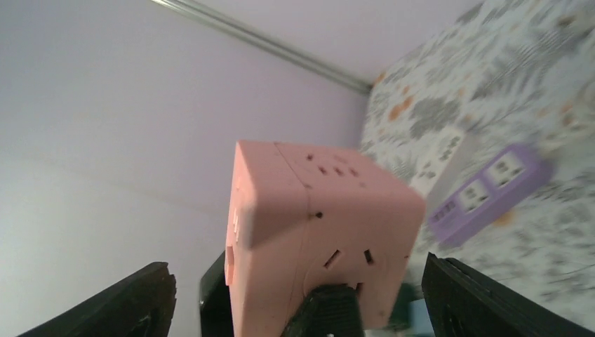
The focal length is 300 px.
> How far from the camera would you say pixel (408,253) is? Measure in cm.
10.4 centimeters
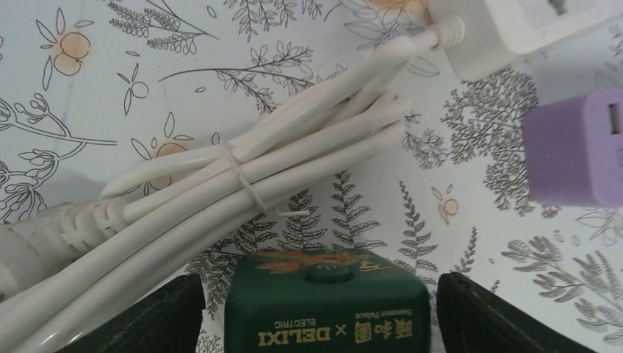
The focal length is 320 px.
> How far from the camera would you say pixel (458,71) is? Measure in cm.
15.1 centimeters
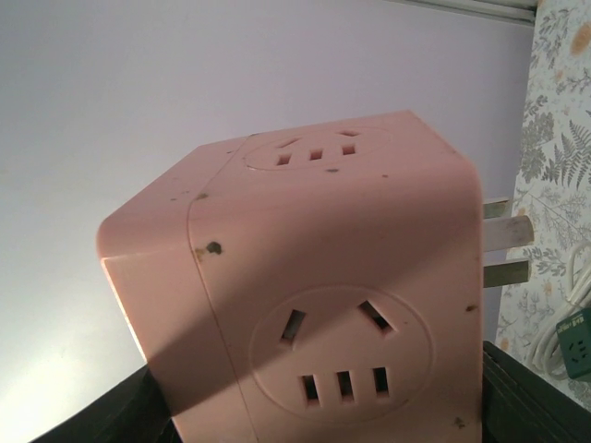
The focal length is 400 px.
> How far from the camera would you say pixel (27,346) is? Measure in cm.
68.7 centimeters
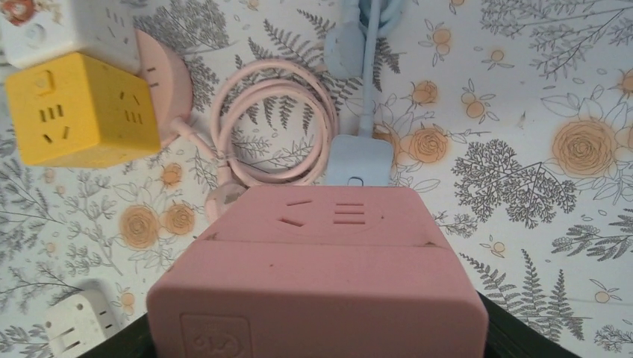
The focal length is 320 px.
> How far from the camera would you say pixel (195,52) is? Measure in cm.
27.6 centimeters
